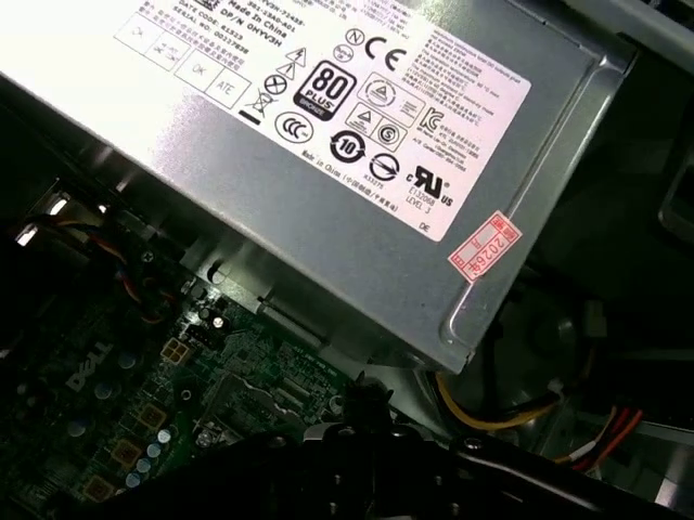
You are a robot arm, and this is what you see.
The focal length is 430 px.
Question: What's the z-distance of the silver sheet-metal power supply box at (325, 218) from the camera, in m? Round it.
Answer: 0.08 metres.

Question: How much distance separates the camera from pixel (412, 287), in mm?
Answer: 80 millimetres.

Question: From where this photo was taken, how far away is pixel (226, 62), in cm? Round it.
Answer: 9 centimetres.

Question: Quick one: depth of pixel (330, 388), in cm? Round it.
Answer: 21 centimetres.

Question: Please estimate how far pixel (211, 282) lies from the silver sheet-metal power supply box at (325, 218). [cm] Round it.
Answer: 16 centimetres.

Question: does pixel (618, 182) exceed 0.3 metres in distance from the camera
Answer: No.

